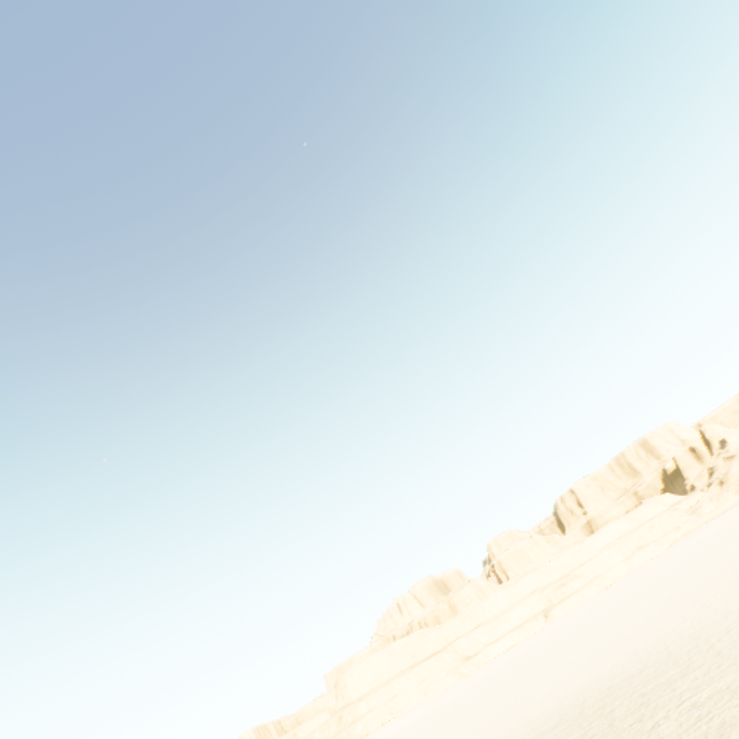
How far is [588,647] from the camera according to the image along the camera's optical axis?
3002 cm

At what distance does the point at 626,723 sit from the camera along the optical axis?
12.8 meters

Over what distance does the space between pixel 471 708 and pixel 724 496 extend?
70.2 metres

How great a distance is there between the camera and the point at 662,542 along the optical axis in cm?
8122

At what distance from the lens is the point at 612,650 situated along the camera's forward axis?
2432 centimetres

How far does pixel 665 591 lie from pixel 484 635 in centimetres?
5242

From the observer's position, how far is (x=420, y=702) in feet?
220

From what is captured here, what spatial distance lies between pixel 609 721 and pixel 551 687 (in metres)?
12.4

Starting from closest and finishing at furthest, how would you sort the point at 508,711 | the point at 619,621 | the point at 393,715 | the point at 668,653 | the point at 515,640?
the point at 668,653
the point at 508,711
the point at 619,621
the point at 393,715
the point at 515,640

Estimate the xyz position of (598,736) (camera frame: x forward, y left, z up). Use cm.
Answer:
(1305, -625, -1021)

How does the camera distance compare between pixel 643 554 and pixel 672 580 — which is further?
pixel 643 554

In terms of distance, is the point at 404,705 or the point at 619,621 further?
the point at 404,705

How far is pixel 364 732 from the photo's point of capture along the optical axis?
62681 millimetres

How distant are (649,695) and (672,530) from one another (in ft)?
269

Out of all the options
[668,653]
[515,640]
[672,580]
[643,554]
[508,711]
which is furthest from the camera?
[643,554]

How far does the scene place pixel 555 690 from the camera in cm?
2282

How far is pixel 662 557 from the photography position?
219ft

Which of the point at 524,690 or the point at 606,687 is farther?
the point at 524,690

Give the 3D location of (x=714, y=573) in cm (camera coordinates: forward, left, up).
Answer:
(2894, -1996, -1214)

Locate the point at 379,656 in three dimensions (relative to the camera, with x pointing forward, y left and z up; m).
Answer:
(76.93, -1.25, -48.52)

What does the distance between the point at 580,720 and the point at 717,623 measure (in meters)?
6.18

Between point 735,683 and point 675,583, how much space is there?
91.9 ft

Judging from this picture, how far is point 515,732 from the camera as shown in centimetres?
1930
